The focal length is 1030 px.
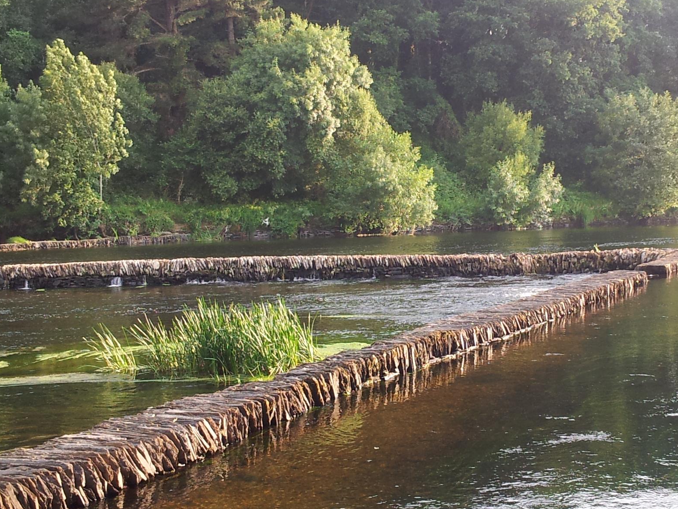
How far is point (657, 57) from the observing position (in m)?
68.4

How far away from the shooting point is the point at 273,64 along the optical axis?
5115 centimetres

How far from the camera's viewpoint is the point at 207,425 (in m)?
9.68

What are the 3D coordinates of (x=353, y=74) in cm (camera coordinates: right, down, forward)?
(76, -934, 5355)

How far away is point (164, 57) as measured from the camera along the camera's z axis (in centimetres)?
5726

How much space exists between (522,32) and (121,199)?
27.9 meters

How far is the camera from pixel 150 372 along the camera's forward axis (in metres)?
14.2

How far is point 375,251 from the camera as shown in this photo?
124 feet

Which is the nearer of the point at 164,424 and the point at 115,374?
the point at 164,424

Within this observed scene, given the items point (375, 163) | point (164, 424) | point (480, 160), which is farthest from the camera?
point (480, 160)

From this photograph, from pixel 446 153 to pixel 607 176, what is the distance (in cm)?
988

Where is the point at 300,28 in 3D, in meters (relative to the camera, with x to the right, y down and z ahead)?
(-1.92, -11.48, 52.45)

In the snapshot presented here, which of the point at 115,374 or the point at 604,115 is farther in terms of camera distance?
the point at 604,115

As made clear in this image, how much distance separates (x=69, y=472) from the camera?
324 inches

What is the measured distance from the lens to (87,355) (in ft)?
53.2

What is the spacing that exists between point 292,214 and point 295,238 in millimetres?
3170

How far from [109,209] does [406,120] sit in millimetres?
22315

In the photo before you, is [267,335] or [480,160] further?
[480,160]

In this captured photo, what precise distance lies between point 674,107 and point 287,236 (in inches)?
993

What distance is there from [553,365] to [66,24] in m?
49.0

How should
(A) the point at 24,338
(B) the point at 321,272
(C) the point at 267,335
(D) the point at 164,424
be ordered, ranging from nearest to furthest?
1. (D) the point at 164,424
2. (C) the point at 267,335
3. (A) the point at 24,338
4. (B) the point at 321,272

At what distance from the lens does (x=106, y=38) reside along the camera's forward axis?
57065 millimetres

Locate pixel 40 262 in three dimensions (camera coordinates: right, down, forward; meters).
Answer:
(-9.53, 0.27, 33.59)
